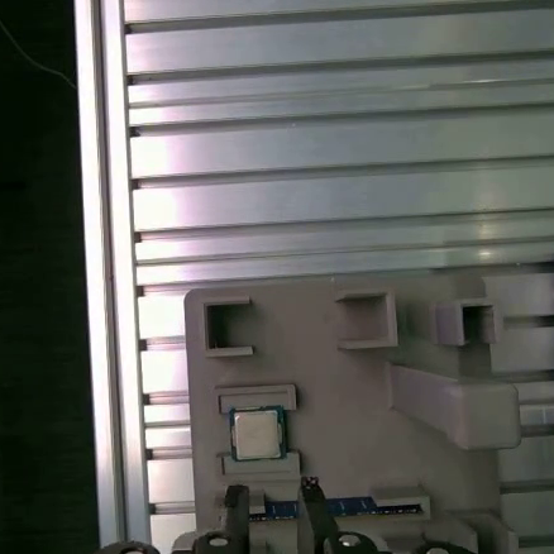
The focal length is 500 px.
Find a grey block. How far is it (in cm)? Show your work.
Position in the image: (477, 414)
Endpoints: (449, 439), (459, 381)
Span in the image = sqrt((459 - 449)^2 + (439 - 381)^2) = 59 px
Actual span ≈ 2.7 cm
Depth = focal length * actual span / span in the image = 500 * 2.7 / 59 = 22.9 cm
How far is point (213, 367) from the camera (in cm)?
36.2
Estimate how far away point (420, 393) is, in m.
0.290
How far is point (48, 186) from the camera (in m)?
1.240
